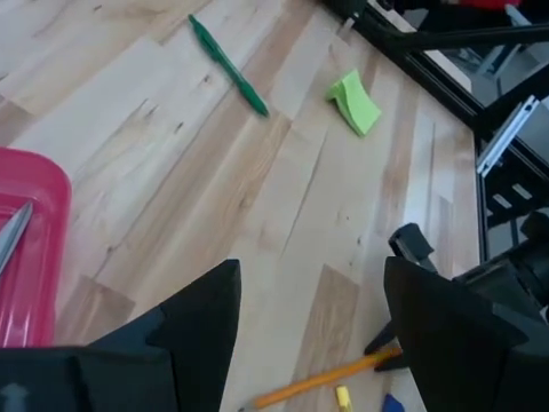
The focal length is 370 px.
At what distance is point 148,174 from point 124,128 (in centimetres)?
4.6

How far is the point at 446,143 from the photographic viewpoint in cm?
61.4

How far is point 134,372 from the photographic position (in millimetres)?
46

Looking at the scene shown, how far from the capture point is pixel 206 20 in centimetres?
43.4

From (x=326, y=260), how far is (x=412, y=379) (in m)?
0.14

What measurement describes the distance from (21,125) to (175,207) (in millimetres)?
125

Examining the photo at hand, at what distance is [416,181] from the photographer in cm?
51.1

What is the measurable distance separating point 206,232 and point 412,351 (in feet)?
0.78

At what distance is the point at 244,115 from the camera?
0.39 meters

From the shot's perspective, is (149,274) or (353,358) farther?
(353,358)

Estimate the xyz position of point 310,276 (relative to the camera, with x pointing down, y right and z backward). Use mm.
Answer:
(65, 33, -343)

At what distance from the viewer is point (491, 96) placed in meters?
0.72

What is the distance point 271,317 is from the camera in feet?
0.99

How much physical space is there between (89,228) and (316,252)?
19.9 cm

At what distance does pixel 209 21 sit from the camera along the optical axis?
43.6 centimetres

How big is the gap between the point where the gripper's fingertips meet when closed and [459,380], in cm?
4.8

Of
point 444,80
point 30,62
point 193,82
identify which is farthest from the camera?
point 444,80

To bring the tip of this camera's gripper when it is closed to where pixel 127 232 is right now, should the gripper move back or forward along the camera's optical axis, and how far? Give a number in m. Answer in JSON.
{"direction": "forward", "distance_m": 0.165}

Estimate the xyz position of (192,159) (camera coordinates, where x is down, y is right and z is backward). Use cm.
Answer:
(-4.1, -7.3, -33.4)

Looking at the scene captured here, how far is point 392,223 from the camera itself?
0.44 metres

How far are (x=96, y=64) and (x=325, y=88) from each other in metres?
0.28

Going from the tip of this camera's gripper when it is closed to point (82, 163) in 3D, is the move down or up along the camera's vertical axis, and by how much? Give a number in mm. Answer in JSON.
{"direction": "up", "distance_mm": 53}

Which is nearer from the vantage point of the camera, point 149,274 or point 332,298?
point 149,274

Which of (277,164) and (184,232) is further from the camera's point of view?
(277,164)

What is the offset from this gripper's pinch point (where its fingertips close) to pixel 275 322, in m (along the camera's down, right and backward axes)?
(0.075, -0.010, -0.193)

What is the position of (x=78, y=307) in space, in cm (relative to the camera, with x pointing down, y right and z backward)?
(6.5, -12.6, -23.6)

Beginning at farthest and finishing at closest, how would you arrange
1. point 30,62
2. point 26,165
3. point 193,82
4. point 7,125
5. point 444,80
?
point 444,80
point 193,82
point 30,62
point 7,125
point 26,165
